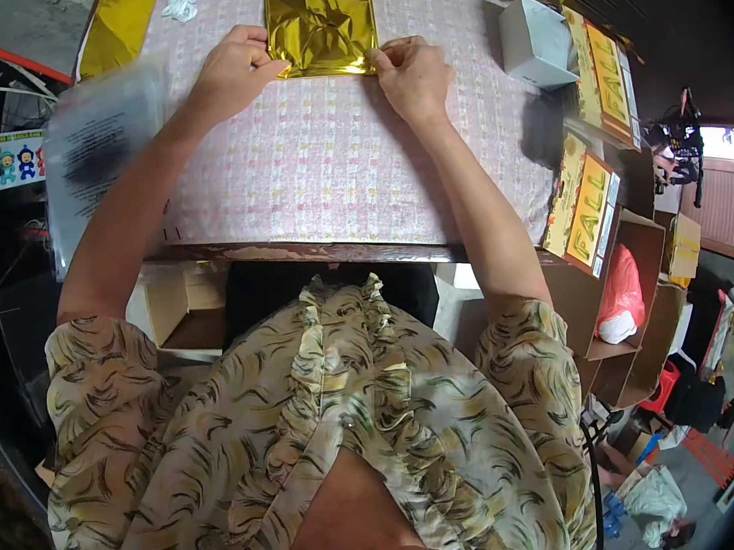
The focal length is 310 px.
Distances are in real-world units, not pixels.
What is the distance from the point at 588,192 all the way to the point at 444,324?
0.90 meters

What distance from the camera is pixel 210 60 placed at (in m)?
0.23

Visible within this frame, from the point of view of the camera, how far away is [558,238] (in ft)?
1.30

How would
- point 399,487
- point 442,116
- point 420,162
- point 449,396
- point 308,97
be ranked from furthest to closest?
point 420,162 → point 308,97 → point 442,116 → point 449,396 → point 399,487

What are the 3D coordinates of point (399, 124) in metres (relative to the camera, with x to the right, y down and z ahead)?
(0.045, -0.184, 0.344)

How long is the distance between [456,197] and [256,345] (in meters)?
0.25

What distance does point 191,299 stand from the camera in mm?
980

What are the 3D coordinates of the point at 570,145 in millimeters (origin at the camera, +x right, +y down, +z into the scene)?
(327, -196, 370)

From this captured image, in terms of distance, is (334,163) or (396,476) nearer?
(396,476)

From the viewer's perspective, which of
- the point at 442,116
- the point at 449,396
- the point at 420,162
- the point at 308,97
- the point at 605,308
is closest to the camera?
the point at 449,396

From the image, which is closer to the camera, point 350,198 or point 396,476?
point 396,476

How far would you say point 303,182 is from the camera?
33.8cm

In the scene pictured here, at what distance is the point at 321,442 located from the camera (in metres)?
0.19

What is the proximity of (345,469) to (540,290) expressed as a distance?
258mm

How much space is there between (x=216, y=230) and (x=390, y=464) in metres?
0.31

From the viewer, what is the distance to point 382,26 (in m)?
0.31

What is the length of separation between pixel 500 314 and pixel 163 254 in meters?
0.39

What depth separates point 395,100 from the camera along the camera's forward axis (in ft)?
0.94

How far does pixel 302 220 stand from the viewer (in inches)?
13.54

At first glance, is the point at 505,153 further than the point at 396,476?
Yes

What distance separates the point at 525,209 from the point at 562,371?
237 mm

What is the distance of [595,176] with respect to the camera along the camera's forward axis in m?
0.39

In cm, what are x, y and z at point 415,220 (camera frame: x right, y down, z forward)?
(6.0, -6.6, 36.5)
